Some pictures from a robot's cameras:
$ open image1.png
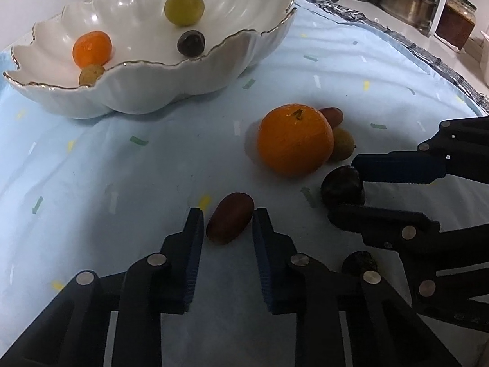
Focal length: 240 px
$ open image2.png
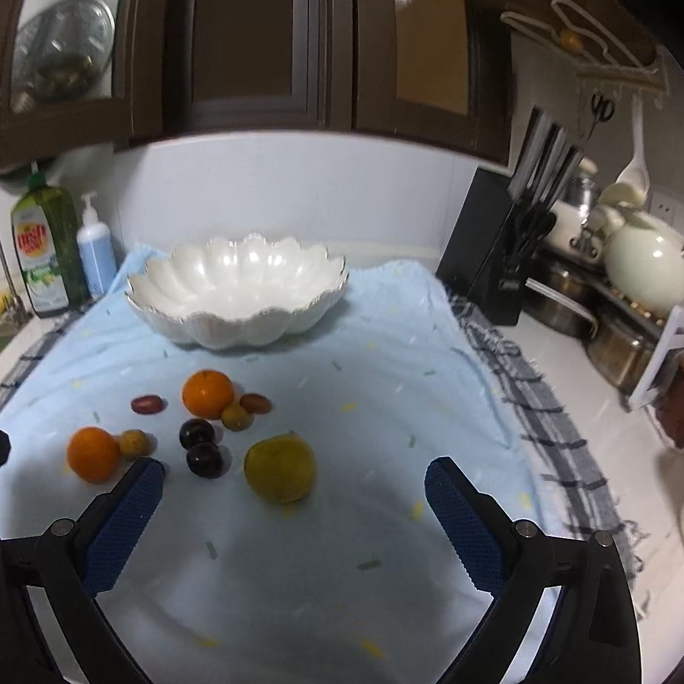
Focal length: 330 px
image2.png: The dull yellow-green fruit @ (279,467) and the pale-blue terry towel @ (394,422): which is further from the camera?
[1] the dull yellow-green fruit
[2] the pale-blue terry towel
2
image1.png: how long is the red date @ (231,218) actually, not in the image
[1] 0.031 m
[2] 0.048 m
1
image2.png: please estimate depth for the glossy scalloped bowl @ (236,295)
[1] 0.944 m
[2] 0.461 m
2
